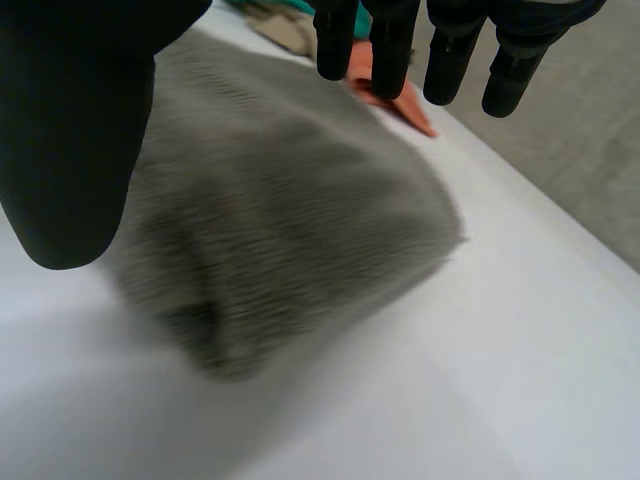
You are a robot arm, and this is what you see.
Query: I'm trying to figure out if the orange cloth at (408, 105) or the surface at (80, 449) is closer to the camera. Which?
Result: the surface at (80, 449)
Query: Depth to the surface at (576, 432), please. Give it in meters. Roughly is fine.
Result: 0.23 m
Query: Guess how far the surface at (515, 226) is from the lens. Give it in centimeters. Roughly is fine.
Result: 44 cm
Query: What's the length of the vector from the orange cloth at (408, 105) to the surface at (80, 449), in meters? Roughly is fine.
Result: 0.50 m
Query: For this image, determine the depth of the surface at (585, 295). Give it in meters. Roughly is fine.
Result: 0.39 m
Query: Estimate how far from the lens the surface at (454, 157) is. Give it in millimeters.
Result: 522 mm
